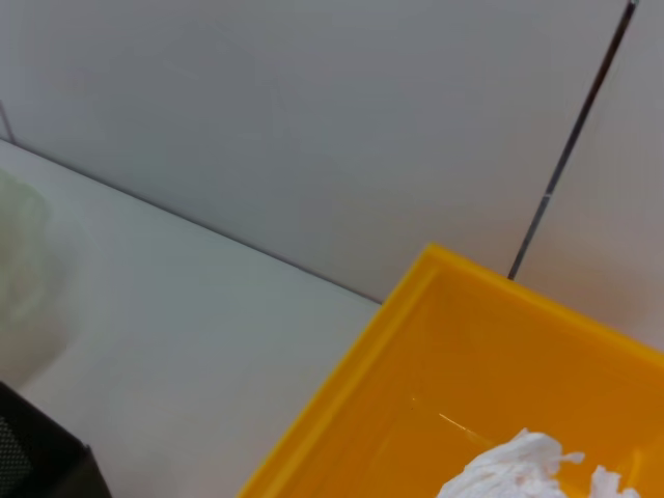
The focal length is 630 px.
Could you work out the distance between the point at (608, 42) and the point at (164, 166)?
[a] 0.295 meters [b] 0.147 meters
a
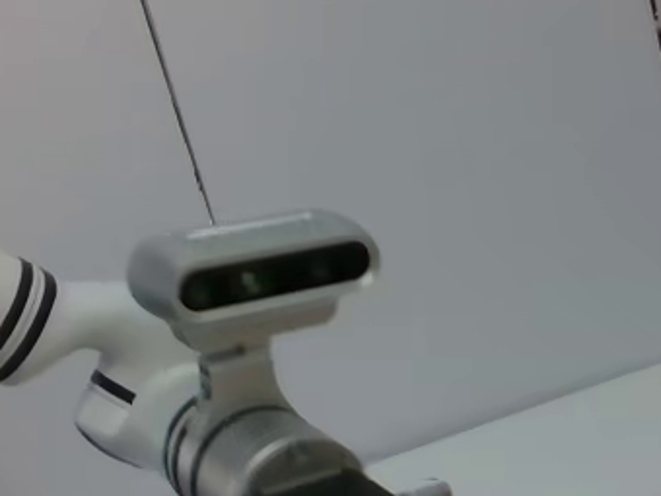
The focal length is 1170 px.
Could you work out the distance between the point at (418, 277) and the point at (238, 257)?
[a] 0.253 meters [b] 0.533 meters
b
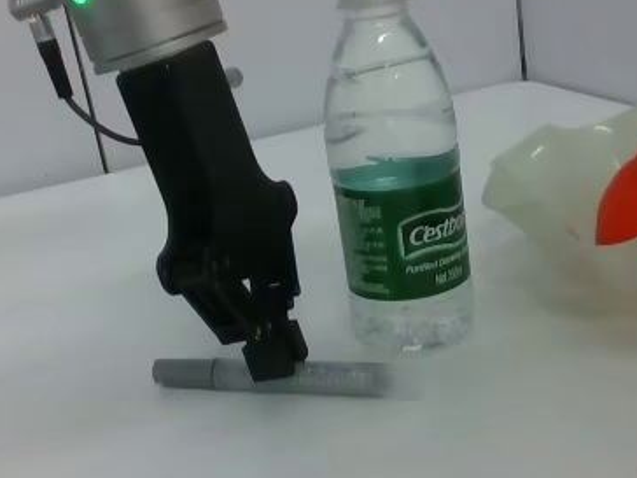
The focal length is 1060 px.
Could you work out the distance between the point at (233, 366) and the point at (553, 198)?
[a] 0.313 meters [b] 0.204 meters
b
